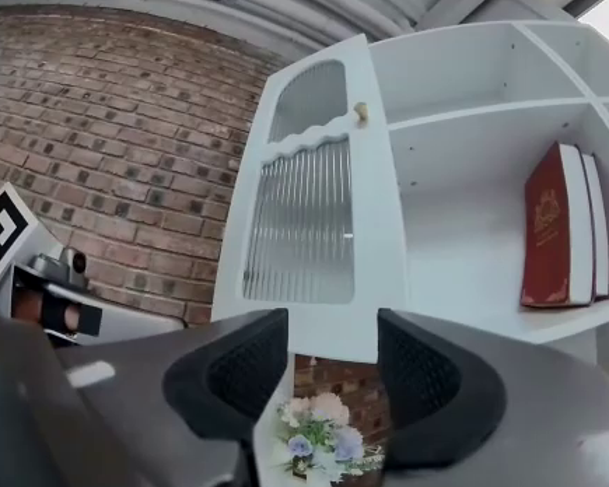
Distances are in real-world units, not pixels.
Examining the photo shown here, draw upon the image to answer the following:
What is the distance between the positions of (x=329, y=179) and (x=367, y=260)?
0.448 feet

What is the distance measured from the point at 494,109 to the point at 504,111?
0.017m

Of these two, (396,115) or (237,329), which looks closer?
(237,329)

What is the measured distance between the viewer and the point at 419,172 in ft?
1.259

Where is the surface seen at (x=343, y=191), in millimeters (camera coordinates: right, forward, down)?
(53, 278, -71)

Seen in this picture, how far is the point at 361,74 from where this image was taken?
1.000ft

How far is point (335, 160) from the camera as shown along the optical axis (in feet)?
0.991

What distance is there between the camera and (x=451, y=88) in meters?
0.429

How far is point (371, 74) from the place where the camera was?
11.46 inches

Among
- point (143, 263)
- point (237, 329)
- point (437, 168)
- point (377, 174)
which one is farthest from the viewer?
point (143, 263)

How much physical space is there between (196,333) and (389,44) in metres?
0.641

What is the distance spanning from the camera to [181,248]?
1.859 feet

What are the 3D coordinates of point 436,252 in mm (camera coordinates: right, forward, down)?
(301, 437, 30)

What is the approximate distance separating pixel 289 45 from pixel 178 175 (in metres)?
0.982

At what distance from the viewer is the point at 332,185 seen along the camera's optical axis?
0.961ft

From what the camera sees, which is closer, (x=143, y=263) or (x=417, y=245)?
(x=417, y=245)

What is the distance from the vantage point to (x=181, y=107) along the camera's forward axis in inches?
24.89

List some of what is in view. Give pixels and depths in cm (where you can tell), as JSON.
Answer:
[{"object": "red book", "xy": [562, 224]}, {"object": "brick wall", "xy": [93, 142]}, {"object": "small brass-coloured knob", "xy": [360, 109], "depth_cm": 26.6}]
